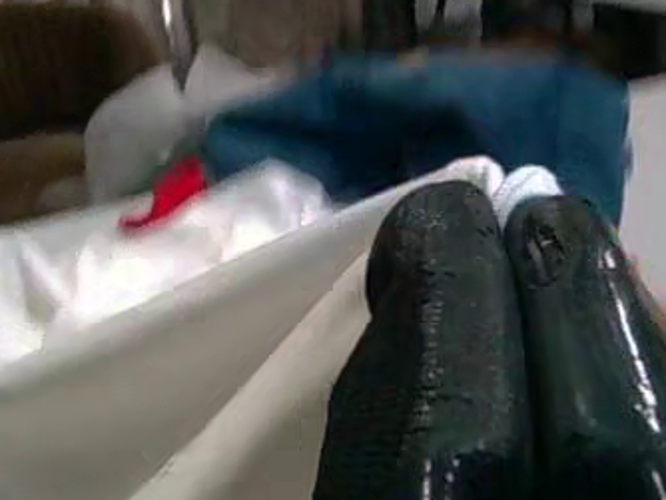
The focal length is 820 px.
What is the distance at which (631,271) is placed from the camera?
0.074 m

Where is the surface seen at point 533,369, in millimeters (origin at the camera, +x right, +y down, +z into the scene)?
(16, 10, 66)

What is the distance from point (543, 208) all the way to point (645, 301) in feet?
0.053

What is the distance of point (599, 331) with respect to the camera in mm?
64

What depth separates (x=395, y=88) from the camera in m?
0.389

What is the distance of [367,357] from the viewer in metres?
0.071

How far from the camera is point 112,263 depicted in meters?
0.355

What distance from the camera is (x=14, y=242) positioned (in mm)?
366

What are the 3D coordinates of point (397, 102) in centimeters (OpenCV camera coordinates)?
(3.2, -7.2, 39.0)

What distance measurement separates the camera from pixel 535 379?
0.213 feet

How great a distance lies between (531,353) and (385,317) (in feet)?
0.044

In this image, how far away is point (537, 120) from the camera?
1.224 feet

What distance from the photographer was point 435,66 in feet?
1.268

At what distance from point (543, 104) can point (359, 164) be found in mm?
101

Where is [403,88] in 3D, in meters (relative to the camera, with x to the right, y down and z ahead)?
(0.034, -0.078, 0.386)

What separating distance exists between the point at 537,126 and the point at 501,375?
32.8cm
